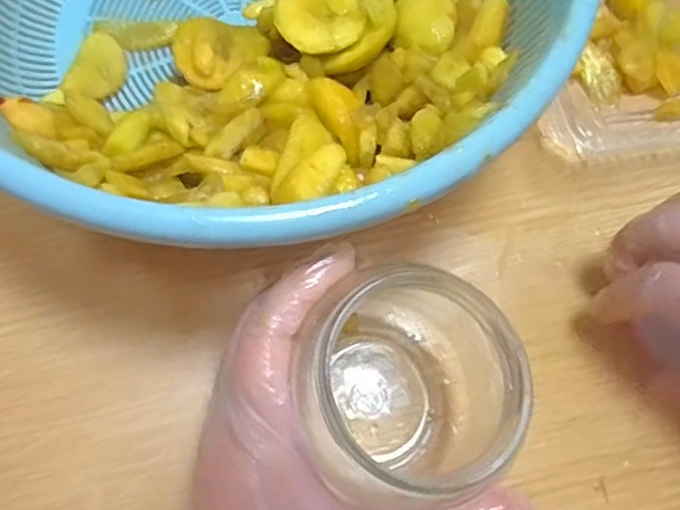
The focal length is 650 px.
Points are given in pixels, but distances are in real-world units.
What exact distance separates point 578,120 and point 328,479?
258mm

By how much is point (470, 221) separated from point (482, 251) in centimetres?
1.6

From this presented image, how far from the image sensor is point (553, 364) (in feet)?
1.12

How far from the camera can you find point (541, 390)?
33.9 cm

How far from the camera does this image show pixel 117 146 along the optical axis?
304 millimetres

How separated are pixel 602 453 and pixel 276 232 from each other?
0.21 meters

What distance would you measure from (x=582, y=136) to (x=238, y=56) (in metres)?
0.20

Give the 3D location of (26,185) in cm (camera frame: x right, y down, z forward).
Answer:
(-10.6, -2.4, 20.8)

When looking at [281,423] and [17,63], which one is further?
[17,63]

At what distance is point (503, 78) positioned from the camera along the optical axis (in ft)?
0.92

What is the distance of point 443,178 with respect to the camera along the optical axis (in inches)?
8.98

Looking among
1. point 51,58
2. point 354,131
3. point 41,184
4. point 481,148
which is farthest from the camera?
point 51,58

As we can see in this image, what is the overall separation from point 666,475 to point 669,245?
111 mm

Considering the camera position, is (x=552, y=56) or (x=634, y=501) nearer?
(x=552, y=56)

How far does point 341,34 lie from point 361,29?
0.036 ft

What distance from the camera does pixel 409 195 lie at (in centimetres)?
22.7

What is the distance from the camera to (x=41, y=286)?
1.052ft

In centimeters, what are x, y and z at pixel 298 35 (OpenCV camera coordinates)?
(-2.1, -11.1, 31.2)

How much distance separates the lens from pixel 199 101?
0.32m

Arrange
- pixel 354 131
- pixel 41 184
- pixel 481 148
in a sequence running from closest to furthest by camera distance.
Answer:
1. pixel 41 184
2. pixel 481 148
3. pixel 354 131

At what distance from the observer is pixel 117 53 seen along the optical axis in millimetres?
347

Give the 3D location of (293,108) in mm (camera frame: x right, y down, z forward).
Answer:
(-24, -74, 317)
